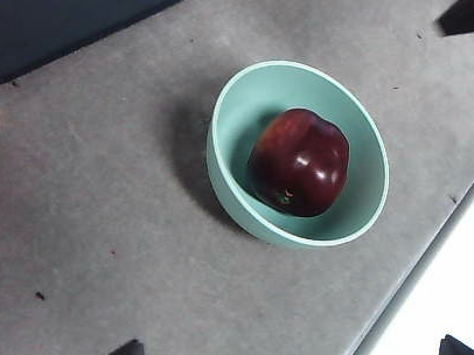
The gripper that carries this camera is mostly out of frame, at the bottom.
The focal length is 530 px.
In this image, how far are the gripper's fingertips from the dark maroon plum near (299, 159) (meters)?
0.204 meters
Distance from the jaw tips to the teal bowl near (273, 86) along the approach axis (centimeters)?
25.1 centimeters
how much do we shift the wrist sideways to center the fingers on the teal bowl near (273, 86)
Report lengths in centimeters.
Left by 1.4 centimeters
